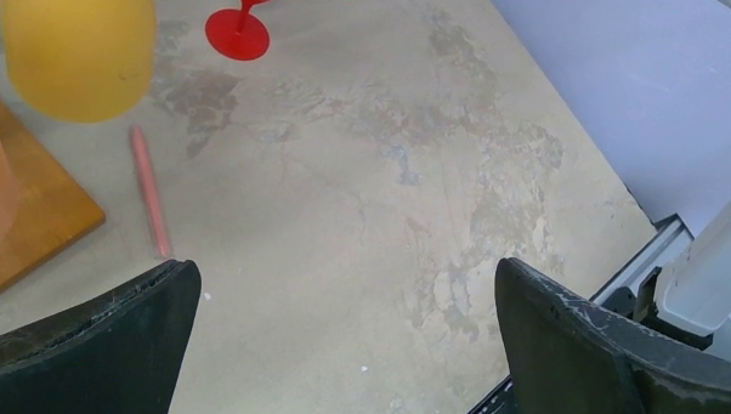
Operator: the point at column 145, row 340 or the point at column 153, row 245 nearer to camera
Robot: That would be the point at column 145, row 340.
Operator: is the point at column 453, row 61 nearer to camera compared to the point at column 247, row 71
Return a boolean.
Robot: false
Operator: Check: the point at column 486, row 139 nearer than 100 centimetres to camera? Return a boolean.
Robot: true
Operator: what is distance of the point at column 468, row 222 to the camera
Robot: I'd say 63.8 centimetres.
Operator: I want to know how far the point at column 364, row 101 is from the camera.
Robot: Looks like 64.6 centimetres.
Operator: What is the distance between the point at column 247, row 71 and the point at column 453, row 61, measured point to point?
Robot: 31.1 centimetres or so.
